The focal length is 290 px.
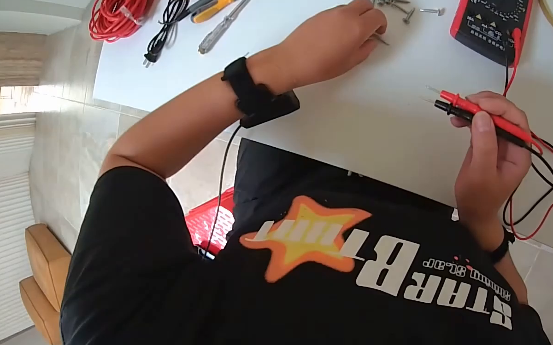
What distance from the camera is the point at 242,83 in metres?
0.267

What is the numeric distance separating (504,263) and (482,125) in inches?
7.44

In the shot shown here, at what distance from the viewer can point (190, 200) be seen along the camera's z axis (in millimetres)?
1477

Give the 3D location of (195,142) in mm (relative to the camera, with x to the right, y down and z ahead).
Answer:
(-88, -33, 299)

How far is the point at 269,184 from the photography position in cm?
50.5

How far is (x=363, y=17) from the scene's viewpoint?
9.96 inches

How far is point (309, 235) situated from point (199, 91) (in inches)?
7.16

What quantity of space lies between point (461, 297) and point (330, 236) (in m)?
0.118

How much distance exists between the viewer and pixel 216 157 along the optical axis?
4.215 feet

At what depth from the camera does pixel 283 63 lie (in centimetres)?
26.2

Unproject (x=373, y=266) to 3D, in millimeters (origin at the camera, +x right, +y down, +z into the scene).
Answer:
(72, 70, 195)

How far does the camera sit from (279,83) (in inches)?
10.53

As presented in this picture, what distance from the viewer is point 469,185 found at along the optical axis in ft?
0.673

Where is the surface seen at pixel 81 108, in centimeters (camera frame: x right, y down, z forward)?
(-176.5, -61.3, 208.4)

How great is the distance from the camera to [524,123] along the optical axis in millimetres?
163
